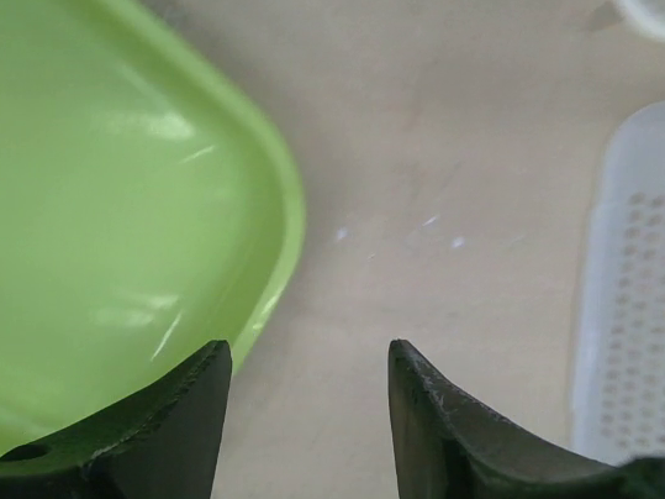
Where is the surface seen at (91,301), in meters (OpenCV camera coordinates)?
(-0.144, 0.031, 0.318)

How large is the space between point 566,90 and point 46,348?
348mm

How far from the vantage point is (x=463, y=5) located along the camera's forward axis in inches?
11.60

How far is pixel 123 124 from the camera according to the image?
296mm

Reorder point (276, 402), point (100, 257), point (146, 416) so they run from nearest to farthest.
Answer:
1. point (146, 416)
2. point (100, 257)
3. point (276, 402)

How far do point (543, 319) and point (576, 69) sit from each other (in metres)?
0.154

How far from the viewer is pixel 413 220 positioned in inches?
12.65

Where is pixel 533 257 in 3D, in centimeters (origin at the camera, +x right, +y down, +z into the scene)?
(12.7, 0.5, 33.3)

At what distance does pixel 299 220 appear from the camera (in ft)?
0.934

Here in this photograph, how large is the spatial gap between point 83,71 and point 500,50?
230 mm

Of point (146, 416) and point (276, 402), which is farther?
point (276, 402)

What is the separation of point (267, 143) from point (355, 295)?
0.356 feet

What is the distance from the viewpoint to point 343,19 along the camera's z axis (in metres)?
0.292

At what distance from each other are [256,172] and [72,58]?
11.4 cm

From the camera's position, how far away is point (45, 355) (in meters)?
0.323

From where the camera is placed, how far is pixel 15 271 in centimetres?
31.0

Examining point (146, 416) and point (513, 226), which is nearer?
point (146, 416)

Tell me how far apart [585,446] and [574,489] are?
0.370 m

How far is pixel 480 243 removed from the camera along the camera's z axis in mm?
328

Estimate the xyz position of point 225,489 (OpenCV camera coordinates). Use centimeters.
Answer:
(-7.3, 16.3, 35.6)

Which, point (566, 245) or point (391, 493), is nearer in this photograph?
point (566, 245)

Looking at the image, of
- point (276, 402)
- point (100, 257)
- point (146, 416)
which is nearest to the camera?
point (146, 416)

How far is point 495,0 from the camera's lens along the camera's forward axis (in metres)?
0.295
